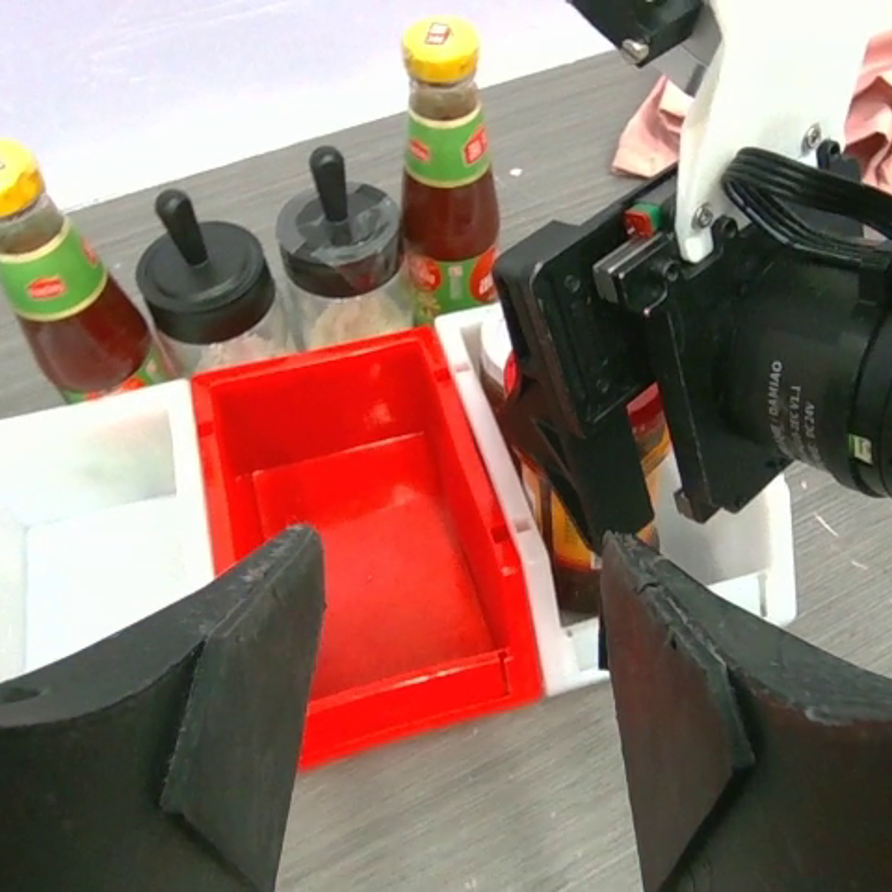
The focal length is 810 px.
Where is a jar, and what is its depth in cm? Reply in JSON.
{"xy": [203, 274], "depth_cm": 37.5}
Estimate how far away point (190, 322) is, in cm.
37.1
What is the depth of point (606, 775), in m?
0.355
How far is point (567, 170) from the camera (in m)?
0.583
